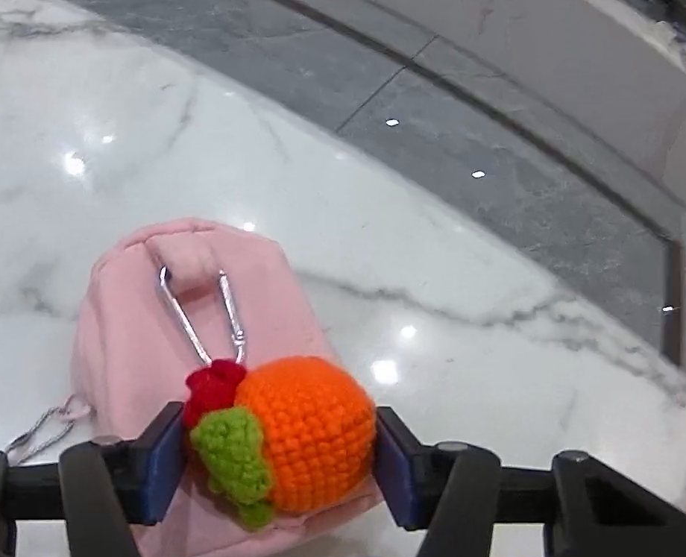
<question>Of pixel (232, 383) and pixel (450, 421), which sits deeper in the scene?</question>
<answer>pixel (450, 421)</answer>
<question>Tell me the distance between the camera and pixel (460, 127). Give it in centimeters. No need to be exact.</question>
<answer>110</answer>
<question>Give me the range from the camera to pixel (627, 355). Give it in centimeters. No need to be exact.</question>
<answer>28</answer>
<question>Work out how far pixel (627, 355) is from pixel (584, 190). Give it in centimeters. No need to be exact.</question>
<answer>96</answer>
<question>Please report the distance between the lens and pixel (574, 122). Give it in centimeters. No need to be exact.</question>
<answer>131</answer>
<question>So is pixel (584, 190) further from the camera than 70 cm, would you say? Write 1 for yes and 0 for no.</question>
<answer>1</answer>
